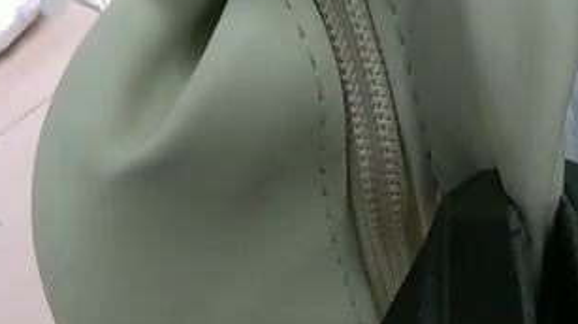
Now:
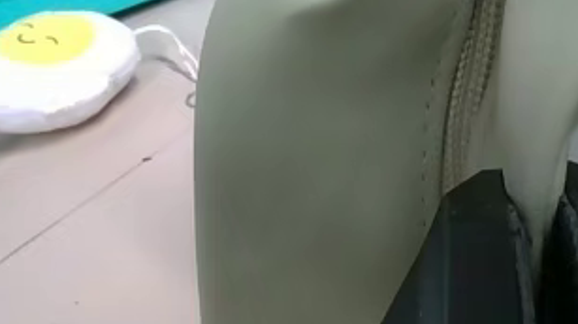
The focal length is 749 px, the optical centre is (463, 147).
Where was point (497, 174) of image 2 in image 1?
on the gripper
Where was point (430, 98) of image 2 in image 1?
moved
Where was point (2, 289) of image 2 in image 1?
out of view
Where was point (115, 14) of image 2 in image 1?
out of view
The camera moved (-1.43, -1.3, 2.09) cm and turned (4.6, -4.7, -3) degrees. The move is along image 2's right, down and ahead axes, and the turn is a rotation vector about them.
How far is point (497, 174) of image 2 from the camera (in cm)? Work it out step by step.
In image 1: it moves with the camera, so can't triangulate
Depth ≈ 9.3 cm
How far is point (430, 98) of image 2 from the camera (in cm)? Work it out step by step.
In image 1: it moved, so can't triangulate
Depth ≈ 10.8 cm
